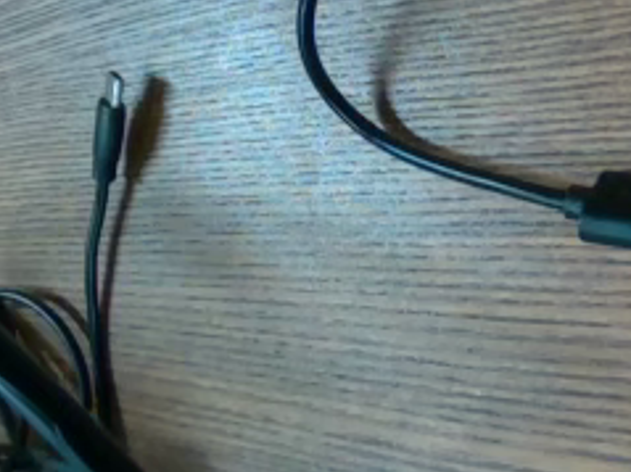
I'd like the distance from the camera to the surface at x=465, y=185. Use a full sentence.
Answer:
Measured from the camera, the surface at x=465, y=185 is 17.2 cm away.
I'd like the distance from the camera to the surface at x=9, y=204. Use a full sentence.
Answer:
Measured from the camera, the surface at x=9, y=204 is 25.8 cm away.
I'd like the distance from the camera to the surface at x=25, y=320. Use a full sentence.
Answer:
Measured from the camera, the surface at x=25, y=320 is 25.8 cm away.
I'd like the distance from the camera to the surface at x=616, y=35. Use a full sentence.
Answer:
Measured from the camera, the surface at x=616, y=35 is 15.3 cm away.
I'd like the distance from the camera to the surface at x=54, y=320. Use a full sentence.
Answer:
Measured from the camera, the surface at x=54, y=320 is 24.9 cm away.
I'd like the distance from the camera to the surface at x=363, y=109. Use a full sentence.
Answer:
Measured from the camera, the surface at x=363, y=109 is 18.3 cm away.
